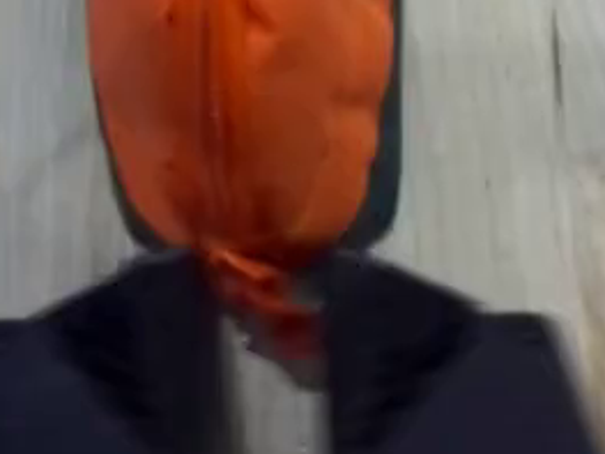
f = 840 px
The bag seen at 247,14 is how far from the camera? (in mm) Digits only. 180
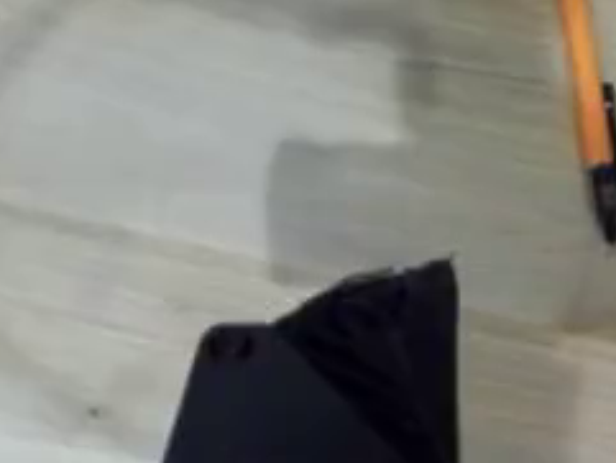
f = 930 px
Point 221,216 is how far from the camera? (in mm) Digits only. 377
